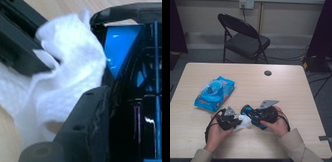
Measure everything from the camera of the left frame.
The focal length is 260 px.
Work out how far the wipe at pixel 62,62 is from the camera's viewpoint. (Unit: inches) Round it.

Approx. 5 inches

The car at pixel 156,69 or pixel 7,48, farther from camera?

Pixel 7,48

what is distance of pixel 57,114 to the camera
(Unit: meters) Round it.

Approx. 0.10 meters

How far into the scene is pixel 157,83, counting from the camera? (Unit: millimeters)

Approx. 95 millimeters

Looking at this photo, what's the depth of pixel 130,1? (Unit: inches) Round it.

Approx. 8 inches

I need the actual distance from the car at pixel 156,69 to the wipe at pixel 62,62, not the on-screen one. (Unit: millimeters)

Approx. 44 millimeters

